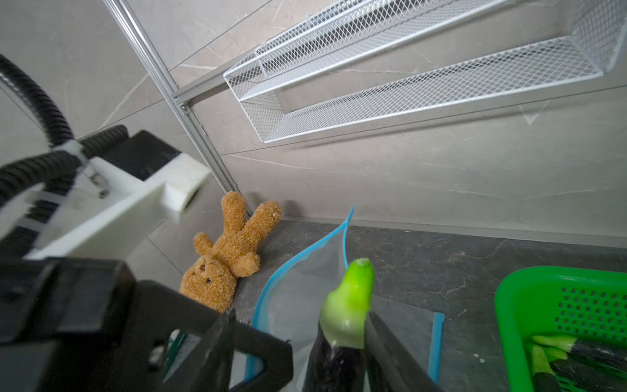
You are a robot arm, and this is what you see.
How far does the eggplant @ (345,372) sit to either side of the jaws?
right by 0.7 in
Tell me whether the green basket @ (549,300) is left or right of the end effector.
(A) left
(B) right
B
How far vertically does the eggplant @ (345,372) sit from the gripper's forward line, in the gripper's own frame?
down by 0.4 in
